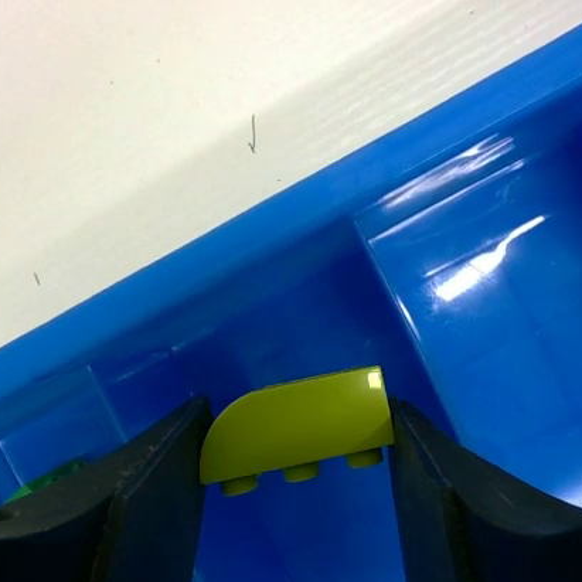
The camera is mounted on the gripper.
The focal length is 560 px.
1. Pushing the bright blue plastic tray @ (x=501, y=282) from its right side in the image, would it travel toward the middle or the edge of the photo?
The middle
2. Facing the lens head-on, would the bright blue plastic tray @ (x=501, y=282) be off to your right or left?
Left
